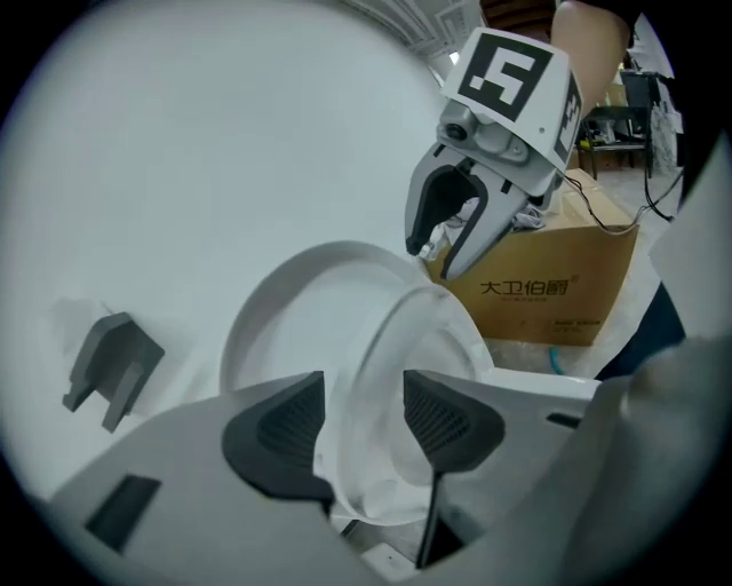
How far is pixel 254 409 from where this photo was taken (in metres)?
0.047

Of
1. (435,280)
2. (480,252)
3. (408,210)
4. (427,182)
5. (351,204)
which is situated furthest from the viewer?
(435,280)

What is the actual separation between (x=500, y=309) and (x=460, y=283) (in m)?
0.238

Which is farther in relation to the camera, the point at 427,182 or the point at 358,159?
the point at 358,159

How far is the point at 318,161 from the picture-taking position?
39.3 cm

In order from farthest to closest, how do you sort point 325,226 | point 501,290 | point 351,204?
point 501,290
point 351,204
point 325,226

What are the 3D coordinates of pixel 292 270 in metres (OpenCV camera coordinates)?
(-0.073, -0.021, 0.169)

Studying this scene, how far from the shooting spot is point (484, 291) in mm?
656

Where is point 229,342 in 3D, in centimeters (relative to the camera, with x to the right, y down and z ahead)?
(-11.0, 4.2, 11.7)

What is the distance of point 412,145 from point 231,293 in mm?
1056

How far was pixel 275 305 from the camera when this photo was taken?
164mm

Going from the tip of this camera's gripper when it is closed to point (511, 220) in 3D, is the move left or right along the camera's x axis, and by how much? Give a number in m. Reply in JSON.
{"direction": "right", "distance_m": 0.102}

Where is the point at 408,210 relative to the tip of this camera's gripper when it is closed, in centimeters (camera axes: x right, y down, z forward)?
(3.8, -13.7, 5.5)

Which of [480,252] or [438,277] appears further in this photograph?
[438,277]

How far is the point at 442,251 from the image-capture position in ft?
2.037

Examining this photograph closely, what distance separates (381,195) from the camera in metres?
0.561

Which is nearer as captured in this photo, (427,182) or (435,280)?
(427,182)

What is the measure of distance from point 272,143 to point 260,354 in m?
0.455

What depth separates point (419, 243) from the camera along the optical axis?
0.557ft

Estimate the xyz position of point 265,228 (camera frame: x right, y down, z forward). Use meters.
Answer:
(-0.202, -0.130, 0.318)

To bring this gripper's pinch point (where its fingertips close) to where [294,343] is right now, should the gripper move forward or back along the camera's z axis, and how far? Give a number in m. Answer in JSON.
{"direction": "forward", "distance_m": 0.065}

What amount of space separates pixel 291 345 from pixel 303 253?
98mm

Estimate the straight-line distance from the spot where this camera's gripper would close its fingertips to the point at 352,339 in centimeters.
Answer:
11.5

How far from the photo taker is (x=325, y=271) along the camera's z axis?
0.692ft

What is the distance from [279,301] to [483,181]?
0.214m

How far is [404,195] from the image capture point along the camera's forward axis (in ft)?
2.160

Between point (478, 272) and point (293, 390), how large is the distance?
2.422 feet
